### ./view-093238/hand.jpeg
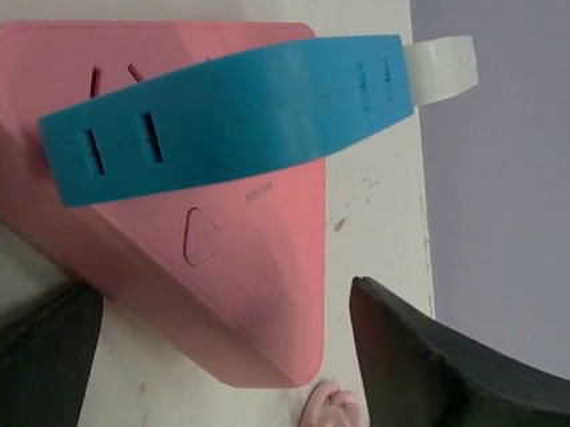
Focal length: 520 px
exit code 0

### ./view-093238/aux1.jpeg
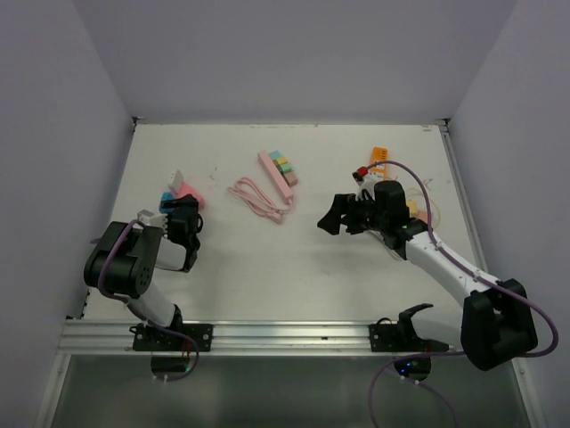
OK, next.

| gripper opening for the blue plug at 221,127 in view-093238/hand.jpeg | 1.5 centimeters |
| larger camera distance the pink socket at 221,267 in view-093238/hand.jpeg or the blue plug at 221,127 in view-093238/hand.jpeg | the pink socket |
